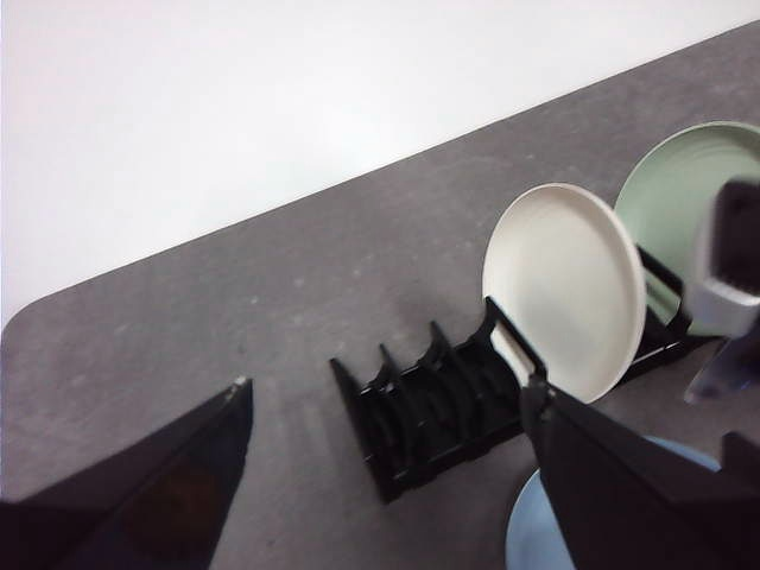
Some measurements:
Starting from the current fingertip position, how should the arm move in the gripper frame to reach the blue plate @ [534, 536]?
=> Right by 4.7 in, down by 10.7 in and forward by 8.9 in
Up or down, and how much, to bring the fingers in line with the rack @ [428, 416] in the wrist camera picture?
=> Down by 9.2 in
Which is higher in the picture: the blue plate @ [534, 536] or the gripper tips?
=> The gripper tips
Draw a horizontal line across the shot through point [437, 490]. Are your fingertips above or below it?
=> Above
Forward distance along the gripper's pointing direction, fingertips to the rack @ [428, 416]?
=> 13.2 in
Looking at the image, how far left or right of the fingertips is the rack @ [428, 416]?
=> Right by 1.5 in
